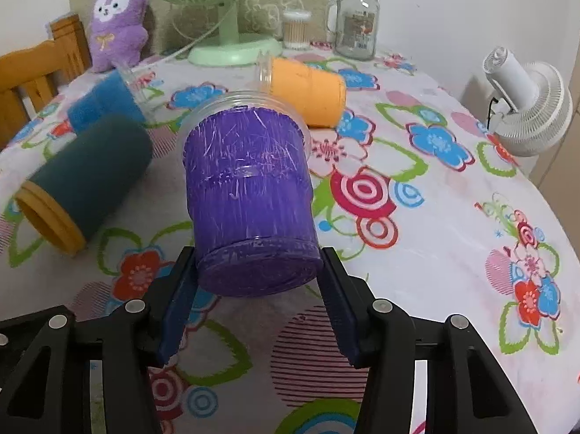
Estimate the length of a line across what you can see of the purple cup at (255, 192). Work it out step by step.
True size ≈ 5.5 cm
Opposite edges: (187, 202), (311, 185)
Size in the image = √((311 − 187)² + (202 − 185)²) = 125 px
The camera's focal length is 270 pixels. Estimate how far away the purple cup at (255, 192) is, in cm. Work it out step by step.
Depth = focal length × true size / size in the image = 270 × 5.5 / 125 = 11.9 cm
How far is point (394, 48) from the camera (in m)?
0.536
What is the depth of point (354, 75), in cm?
37.1
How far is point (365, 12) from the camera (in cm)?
36.8
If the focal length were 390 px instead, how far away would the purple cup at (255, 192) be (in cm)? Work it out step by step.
Depth = focal length × true size / size in the image = 390 × 5.5 / 125 = 17.2 cm
